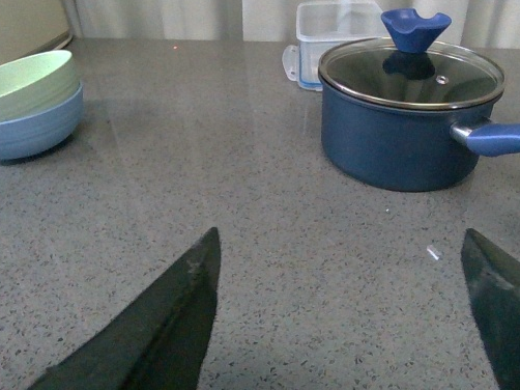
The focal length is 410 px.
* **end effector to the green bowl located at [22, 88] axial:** 266 mm.
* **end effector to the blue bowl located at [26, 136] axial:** 259 mm.
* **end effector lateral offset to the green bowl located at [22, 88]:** Left 258 mm.
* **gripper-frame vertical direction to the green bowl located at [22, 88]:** Down.
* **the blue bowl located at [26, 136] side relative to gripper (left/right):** Left.
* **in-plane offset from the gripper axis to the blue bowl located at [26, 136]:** Left 265 mm, down 114 mm.
